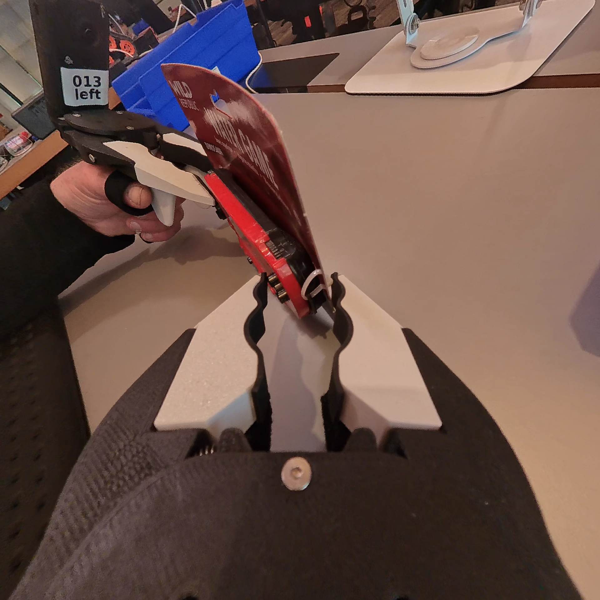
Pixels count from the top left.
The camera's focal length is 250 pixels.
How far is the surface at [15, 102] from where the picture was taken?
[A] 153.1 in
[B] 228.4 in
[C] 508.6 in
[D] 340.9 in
A
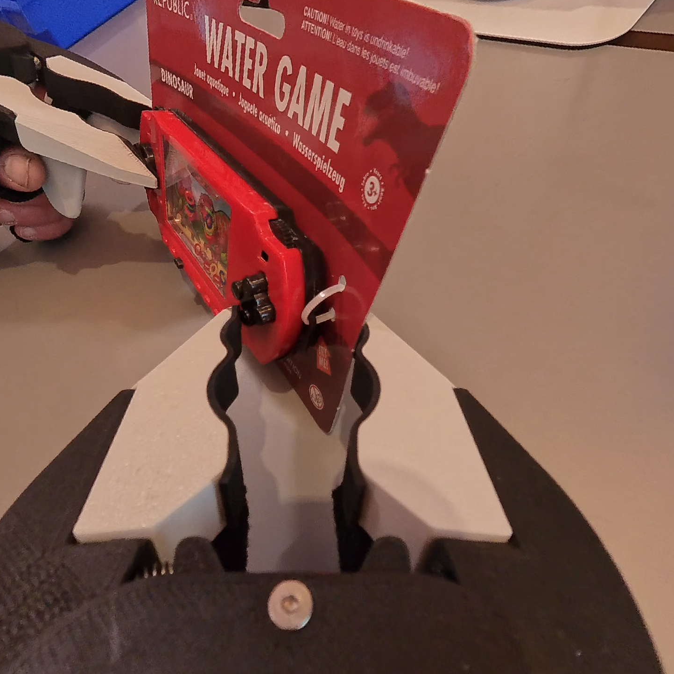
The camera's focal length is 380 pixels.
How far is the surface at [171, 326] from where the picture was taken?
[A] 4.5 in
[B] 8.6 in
B
